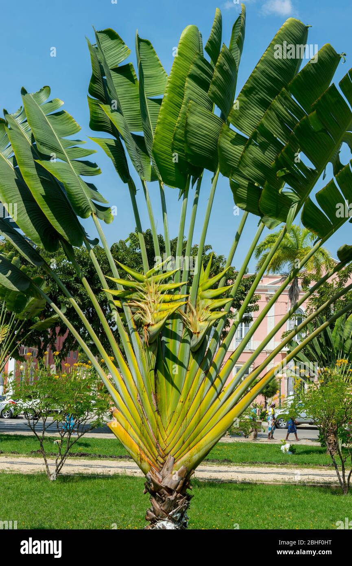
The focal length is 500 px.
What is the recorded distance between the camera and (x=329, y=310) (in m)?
20.5

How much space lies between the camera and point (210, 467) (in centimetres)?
1495

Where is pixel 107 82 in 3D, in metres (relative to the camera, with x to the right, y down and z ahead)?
(-0.77, -2.25, 5.64)

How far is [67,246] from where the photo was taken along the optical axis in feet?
20.2

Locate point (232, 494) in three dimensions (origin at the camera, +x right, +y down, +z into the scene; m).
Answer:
(1.18, 4.36, 10.41)

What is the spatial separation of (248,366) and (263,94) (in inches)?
101

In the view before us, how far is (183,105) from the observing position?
4945mm

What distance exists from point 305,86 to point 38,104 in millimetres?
3524

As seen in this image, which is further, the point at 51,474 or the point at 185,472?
the point at 51,474

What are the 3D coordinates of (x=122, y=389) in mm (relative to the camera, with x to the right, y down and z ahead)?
(-513, 1028, 4848)

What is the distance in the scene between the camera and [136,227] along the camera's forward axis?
17.5 feet

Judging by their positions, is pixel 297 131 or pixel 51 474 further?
pixel 51 474

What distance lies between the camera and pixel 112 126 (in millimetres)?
5922

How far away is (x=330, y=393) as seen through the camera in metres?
11.3

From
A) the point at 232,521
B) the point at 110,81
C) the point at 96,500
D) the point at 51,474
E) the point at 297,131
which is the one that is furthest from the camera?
the point at 51,474

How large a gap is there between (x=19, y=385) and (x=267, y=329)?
29.3m

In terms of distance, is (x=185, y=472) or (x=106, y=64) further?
(x=106, y=64)

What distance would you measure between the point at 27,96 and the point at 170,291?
10.7ft

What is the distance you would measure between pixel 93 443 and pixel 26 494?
382 inches

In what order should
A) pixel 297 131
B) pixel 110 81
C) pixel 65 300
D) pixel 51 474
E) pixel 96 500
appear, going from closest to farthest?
pixel 297 131
pixel 110 81
pixel 96 500
pixel 51 474
pixel 65 300

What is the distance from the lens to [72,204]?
5602mm

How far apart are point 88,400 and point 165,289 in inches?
321

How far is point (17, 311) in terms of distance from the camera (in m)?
7.22
